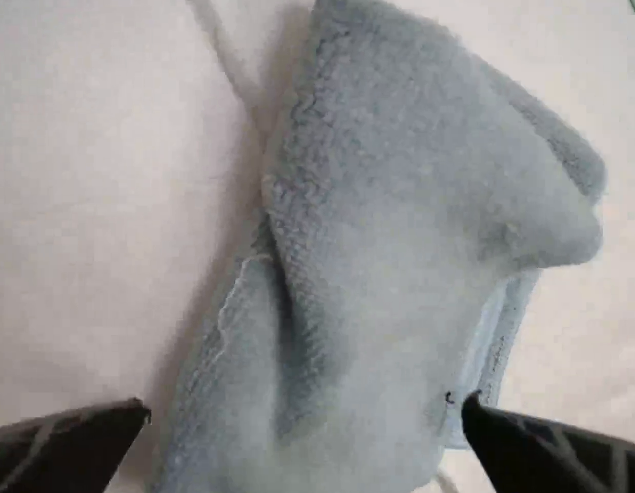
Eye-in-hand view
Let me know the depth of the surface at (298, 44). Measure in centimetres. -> 13.3 centimetres
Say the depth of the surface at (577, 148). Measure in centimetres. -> 18.4 centimetres
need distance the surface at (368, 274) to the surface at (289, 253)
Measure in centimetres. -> 2.1 centimetres
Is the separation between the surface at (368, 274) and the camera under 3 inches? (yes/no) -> No
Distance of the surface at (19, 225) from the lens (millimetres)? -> 111 millimetres
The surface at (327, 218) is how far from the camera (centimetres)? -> 11.4 centimetres
